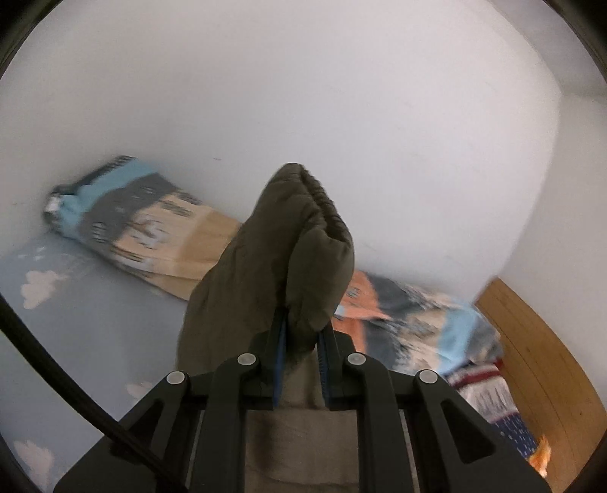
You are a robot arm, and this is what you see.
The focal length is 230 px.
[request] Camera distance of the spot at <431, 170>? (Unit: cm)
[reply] 83.4cm.
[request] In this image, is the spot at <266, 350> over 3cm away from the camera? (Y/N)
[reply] Y.
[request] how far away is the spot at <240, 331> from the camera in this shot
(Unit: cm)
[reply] 11.2cm.
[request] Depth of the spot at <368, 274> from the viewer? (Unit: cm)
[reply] 89.4cm.
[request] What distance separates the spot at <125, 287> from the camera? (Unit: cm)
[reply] 45.5cm.
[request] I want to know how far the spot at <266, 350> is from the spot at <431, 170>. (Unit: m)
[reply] 1.018m.
